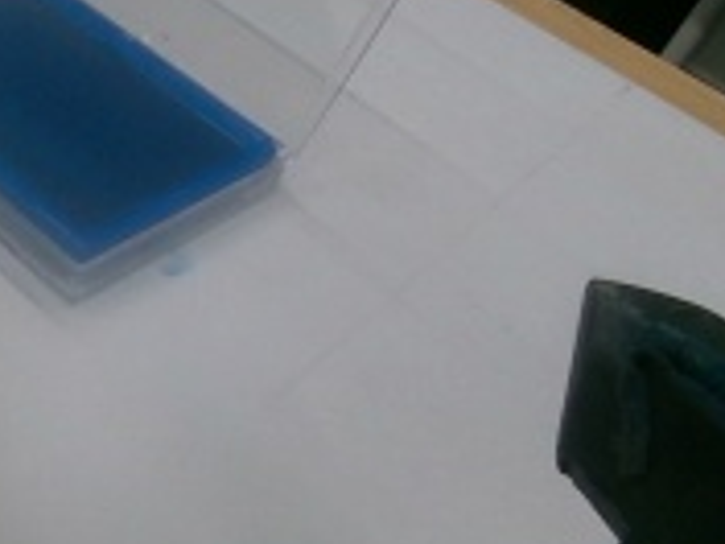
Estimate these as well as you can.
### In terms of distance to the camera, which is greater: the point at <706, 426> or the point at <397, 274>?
the point at <397, 274>

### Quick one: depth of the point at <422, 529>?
21.1cm

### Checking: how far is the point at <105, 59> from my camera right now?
27.4cm

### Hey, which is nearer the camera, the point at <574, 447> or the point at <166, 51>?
the point at <574, 447>

